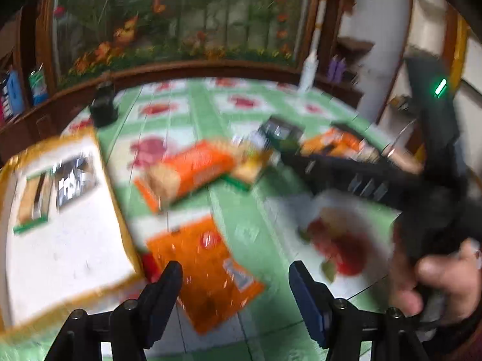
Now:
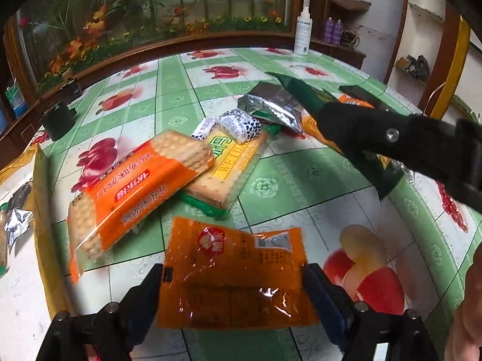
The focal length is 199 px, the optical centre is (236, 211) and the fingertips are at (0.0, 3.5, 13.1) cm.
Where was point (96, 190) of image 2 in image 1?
[172, 162]
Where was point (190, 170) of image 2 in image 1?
[234, 161]
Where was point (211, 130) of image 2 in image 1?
[241, 142]
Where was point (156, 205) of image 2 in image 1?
[211, 178]
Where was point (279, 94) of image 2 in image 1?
[286, 125]
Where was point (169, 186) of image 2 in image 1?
[221, 168]
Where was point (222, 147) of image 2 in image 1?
[250, 153]
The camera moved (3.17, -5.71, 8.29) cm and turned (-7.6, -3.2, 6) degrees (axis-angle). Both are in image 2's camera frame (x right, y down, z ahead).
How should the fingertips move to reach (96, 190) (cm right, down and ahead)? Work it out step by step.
In image 1: (172, 162)
Lens distortion: too large to triangulate
Depth ≈ 11.1 cm
Right of the camera ≈ -9.5 cm
Down from the camera ≈ -1.4 cm
From the fingertips = (right, down, depth) - fingertips = (-9.5, -1.4, 11.1) - (0.0, 3.5, 13.1) = (-9.5, -4.9, -2.0) cm
If I closed now, would that point be between the fingertips? no
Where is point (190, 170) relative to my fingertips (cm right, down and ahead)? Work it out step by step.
In image 1: (234, 161)
Lens distortion: small
With the camera's turn undone = (234, 161) rotated by (7.6, 3.2, -6) degrees = (238, 132)
Parallax in x = 238 - 190 = 48 px
Pixels from centre = 238 - 236 = 2 px
Depth = (focal length * move right - pixels from centre * move ahead) / parallax = (199 * 3.17 - 2 * 8.29) / 48 = (630.83 - 16.58) / 48 = 614.25 / 48 = 12.8 cm
Right of the camera = (x - centre x) * depth / focal length = (190 - 236) * 12.8 / 199 = -3.0 cm
Down from the camera = (y - centre y) * depth / focal length = (170 - 211) * 12.8 / 199 = -2.6 cm
From the fingertips = (right, down, depth) - fingertips = (-3.0, -2.6, 12.8) - (0.0, 3.5, 13.1) = (-3.0, -6.1, -0.3) cm
If I closed now, would that point be between the fingertips? no
